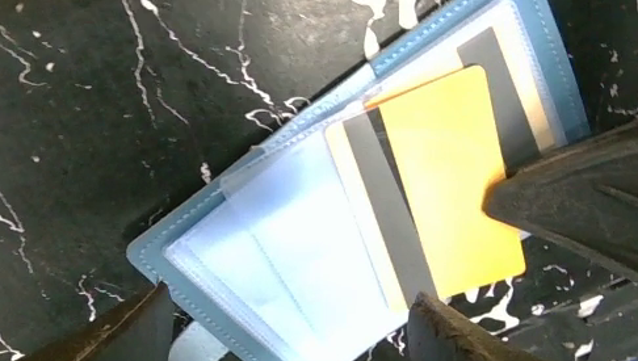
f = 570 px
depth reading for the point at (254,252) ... 8 inches.
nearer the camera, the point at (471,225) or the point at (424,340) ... The point at (424,340).
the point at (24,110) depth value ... 6 inches.
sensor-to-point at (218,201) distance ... 7 inches.
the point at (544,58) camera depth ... 8 inches.
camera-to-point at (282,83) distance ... 7 inches.
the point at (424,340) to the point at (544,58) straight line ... 5 inches.
